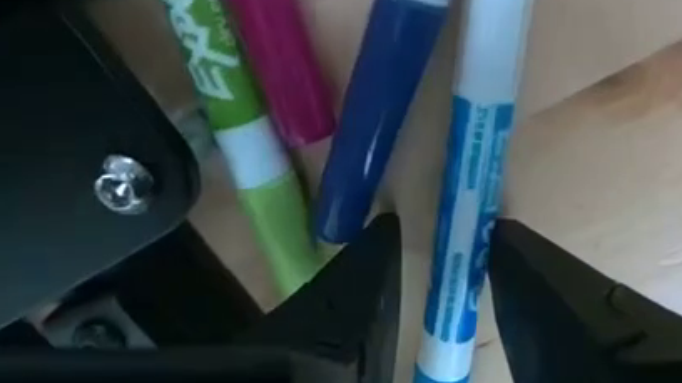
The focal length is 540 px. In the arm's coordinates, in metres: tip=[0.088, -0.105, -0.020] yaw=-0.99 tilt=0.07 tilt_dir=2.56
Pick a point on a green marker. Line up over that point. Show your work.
Green marker: pixel (233, 92)
Spot straight below the gripper: (449, 241)
Gap right in the picture ≈ -0.038 m
Gap up in the picture ≈ 0.033 m
Picture right, in the arm's axes = (cos(yaw), sin(yaw)) = (cos(-0.99), sin(-0.99)) = (0.549, -0.836)
Picture up, in the arm's axes = (-sin(yaw), cos(yaw)) = (0.836, 0.549)
Move = gap right * picture right + gap up * picture up = -0.038 * (0.549, -0.836) + 0.033 * (0.836, 0.549) = (0.007, 0.050) m
New position = tip + move = (0.088, -0.105) + (0.007, 0.050) = (0.095, -0.055) m
Distance to move = sqrt(0.007^2 + 0.050^2) = 0.050 m
Already lined up (within 0.02 m)? 0.050 >= 0.02, so no
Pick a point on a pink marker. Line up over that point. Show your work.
Pink marker: pixel (276, 39)
Spot straight below the gripper: (449, 241)
Gap right in the picture ≈ -0.030 m
Gap up in the picture ≈ 0.041 m
Picture right, in the arm's axes = (cos(yaw), sin(yaw)) = (cos(-0.99), sin(-0.99)) = (0.549, -0.836)
Picture up, in the arm's axes = (-sin(yaw), cos(yaw)) = (0.836, 0.549)
Move = gap right * picture right + gap up * picture up = -0.030 * (0.549, -0.836) + 0.041 * (0.836, 0.549) = (0.018, 0.048) m
New position = tip + move = (0.088, -0.105) + (0.018, 0.048) = (0.106, -0.057) m
Distance to move = sqrt(0.018^2 + 0.048^2) = 0.051 m
Already lined up (within 0.02 m)? 0.051 >= 0.02, so no
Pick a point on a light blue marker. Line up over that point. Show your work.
Light blue marker: pixel (478, 127)
Spot straight below the gripper: (449, 241)
Gap right in the picture ≈ 0.004 m
Gap up in the picture ≈ 0.027 m
Picture right, in the arm's axes = (cos(yaw), sin(yaw)) = (cos(-0.99), sin(-0.99)) = (0.549, -0.836)
Picture up, in the arm's axes = (-sin(yaw), cos(yaw)) = (0.836, 0.549)
Move = gap right * picture right + gap up * picture up = 0.004 * (0.549, -0.836) + 0.027 * (0.836, 0.549) = (0.025, 0.011) m
New position = tip + move = (0.088, -0.105) + (0.025, 0.011) = (0.113, -0.094) m
Distance to move = sqrt(0.025^2 + 0.011^2) = 0.027 m
Already lined up (within 0.02 m)? 0.027 >= 0.02, so no
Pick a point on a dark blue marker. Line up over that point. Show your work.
Dark blue marker: pixel (383, 92)
Spot straight below the gripper: (449, 241)
Gap right in the picture ≈ -0.013 m
Gap up in the picture ≈ 0.033 m
Picture right, in the arm's axes = (cos(yaw), sin(yaw)) = (cos(-0.99), sin(-0.99)) = (0.549, -0.836)
Picture up, in the arm's axes = (-sin(yaw), cos(yaw)) = (0.836, 0.549)
Move = gap right * picture right + gap up * picture up = -0.013 * (0.549, -0.836) + 0.033 * (0.836, 0.549) = (0.020, 0.029) m
New position = tip + move = (0.088, -0.105) + (0.020, 0.029) = (0.108, -0.076) m
Distance to move = sqrt(0.020^2 + 0.029^2) = 0.035 m
Already lined up (within 0.02 m)? 0.035 >= 0.02, so no
